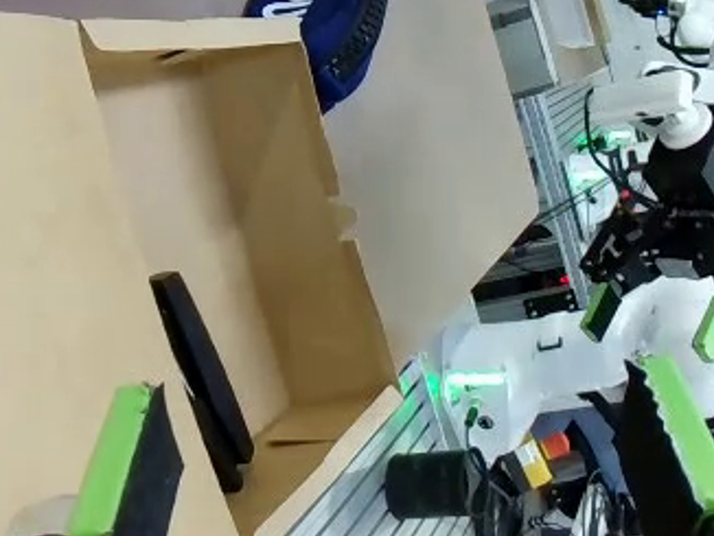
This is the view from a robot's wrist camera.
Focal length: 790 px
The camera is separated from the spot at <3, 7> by 14.3 inches.
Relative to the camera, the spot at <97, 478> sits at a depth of 4.4 inches.
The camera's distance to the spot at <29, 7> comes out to 14.9 inches.
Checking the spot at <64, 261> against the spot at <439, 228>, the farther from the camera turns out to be the spot at <439, 228>.
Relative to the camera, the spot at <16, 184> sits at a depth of 9.4 inches.
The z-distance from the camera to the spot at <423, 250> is 30.3 inches.
